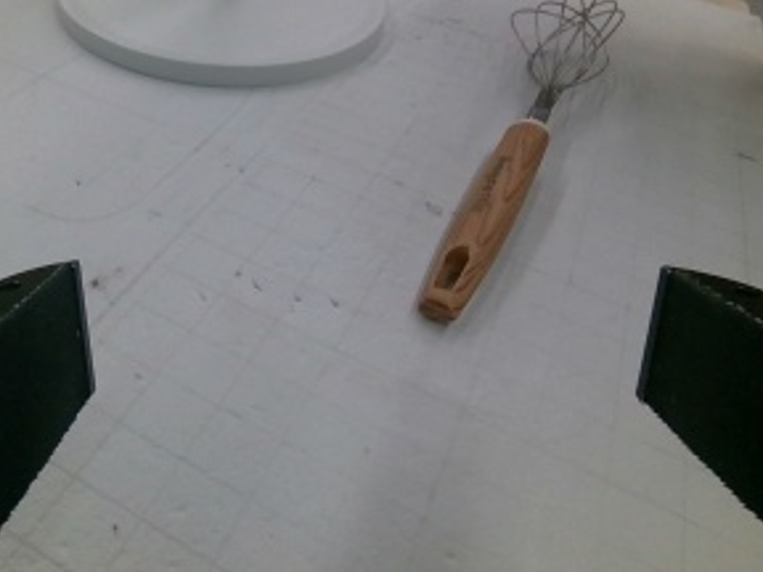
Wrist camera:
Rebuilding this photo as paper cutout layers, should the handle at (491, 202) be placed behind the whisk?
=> no
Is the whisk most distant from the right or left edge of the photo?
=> left
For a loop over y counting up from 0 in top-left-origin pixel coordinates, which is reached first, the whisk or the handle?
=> the whisk
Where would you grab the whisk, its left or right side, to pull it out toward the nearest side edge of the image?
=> right
